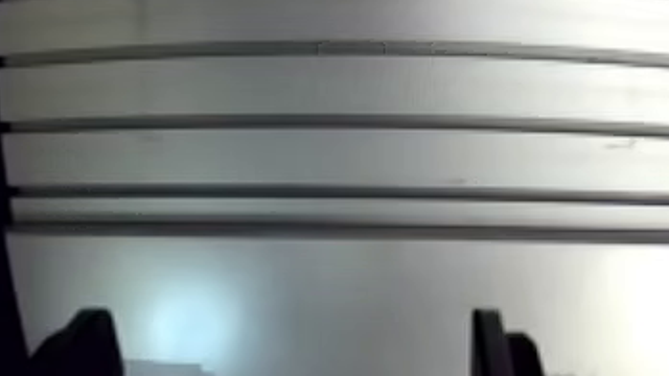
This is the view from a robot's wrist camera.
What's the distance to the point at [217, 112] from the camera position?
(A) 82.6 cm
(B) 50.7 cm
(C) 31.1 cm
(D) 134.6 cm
(B)
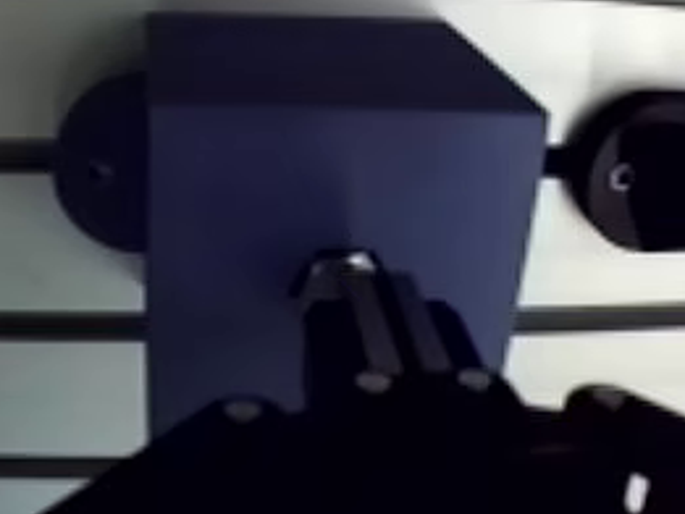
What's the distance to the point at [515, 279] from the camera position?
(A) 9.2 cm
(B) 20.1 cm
(B)
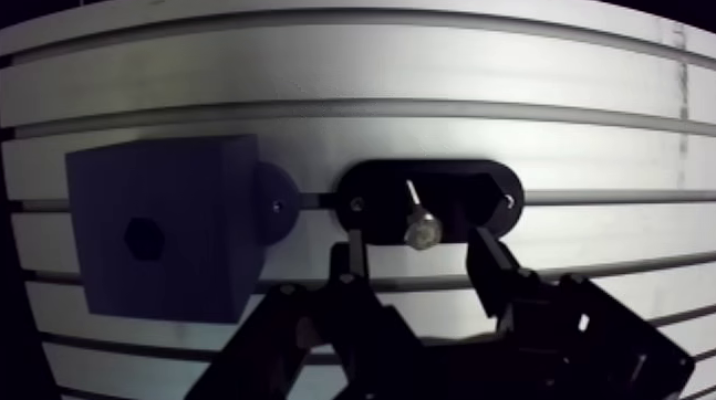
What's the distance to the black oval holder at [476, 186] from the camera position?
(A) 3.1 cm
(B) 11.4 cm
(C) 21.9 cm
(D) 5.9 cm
(C)
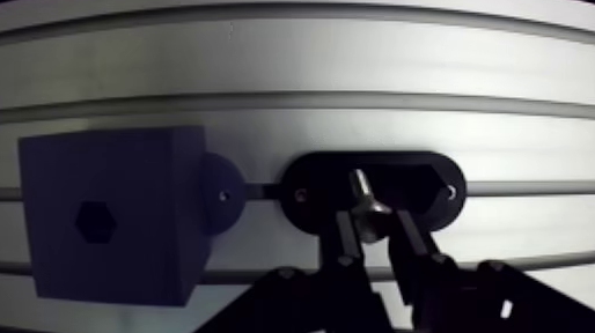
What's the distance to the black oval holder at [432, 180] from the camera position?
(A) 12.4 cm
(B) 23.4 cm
(B)
